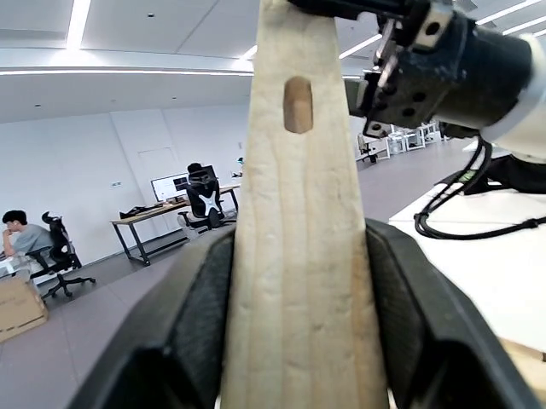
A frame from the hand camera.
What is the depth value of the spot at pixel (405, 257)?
Approx. 6.3 centimeters.
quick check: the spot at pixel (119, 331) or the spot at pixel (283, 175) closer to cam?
The spot at pixel (119, 331).
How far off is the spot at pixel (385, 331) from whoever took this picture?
Approx. 6.7 centimeters.
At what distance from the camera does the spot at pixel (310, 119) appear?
Approx. 9.9 centimeters.
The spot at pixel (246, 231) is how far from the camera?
Approx. 8.2 centimeters.
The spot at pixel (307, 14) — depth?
Approx. 11.7 centimeters.
